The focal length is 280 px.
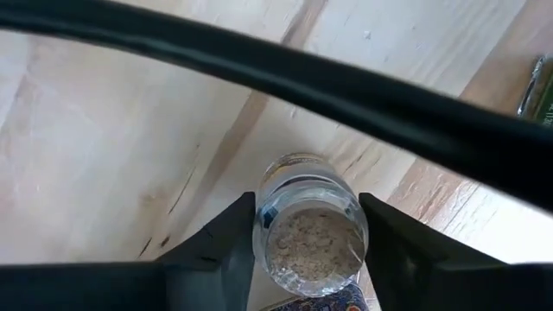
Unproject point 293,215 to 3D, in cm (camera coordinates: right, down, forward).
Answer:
(0.3, 1.7, 8.2)

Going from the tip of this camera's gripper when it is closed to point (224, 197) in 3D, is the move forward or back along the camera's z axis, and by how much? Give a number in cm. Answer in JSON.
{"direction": "forward", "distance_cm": 3.1}

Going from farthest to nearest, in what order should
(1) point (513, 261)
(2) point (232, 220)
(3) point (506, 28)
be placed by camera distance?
(1) point (513, 261), (3) point (506, 28), (2) point (232, 220)

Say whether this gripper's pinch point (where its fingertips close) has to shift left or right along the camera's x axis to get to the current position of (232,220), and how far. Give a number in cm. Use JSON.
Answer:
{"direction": "left", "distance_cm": 2.5}

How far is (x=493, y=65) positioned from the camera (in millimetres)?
132

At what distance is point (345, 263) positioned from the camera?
0.278 feet

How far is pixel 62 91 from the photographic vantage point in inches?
4.92

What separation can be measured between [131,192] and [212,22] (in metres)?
0.089

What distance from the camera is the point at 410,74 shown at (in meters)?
0.131

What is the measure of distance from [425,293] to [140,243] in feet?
0.441

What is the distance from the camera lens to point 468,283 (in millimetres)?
49

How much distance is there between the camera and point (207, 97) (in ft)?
0.423

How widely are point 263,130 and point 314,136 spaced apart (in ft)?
0.083

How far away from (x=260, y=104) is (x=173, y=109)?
4.1cm

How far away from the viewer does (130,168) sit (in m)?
0.134

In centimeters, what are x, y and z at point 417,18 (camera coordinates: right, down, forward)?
(6.1, -6.3, 12.6)

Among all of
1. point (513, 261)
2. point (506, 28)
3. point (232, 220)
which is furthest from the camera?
point (513, 261)

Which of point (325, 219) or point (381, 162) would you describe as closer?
point (325, 219)

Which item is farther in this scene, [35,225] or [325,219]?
[35,225]

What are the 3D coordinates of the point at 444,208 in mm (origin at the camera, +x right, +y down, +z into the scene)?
(86, 27, 148)

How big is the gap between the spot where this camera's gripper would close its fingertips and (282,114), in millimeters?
46

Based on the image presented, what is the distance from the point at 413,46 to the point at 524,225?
0.387 feet

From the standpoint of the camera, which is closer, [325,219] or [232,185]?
[325,219]

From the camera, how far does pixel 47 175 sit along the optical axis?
0.133 metres

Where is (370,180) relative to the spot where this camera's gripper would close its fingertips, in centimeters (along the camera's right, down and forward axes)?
(3.4, -0.7, 3.3)

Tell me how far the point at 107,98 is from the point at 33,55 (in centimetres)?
3.4

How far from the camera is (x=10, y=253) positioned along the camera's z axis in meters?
0.141
